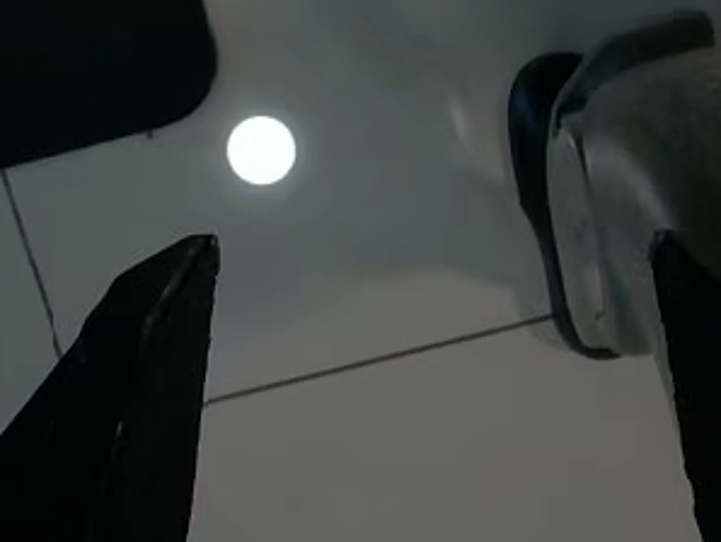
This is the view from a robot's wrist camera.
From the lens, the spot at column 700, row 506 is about 104 mm away.
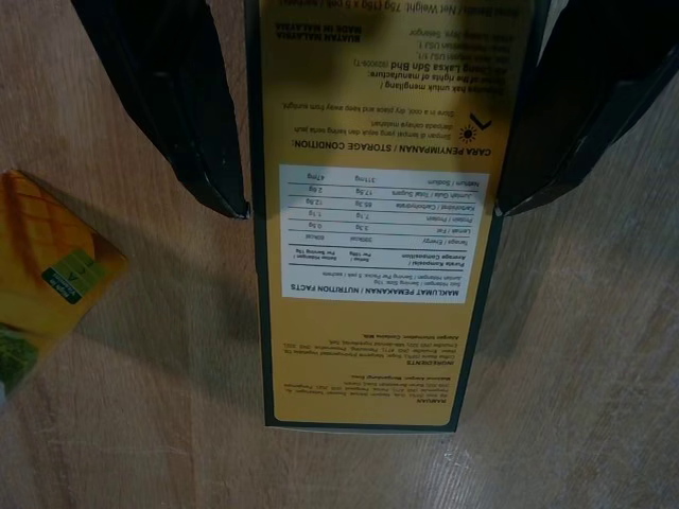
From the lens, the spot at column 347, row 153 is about 112 mm away.
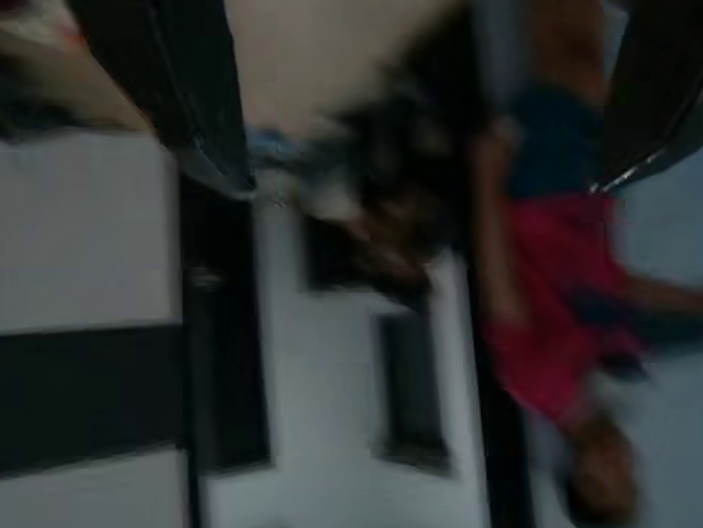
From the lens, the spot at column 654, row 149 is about 84 mm away.
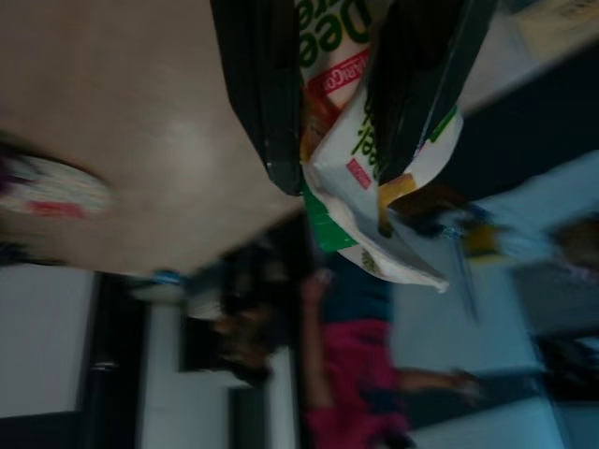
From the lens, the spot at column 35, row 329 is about 797 mm away.
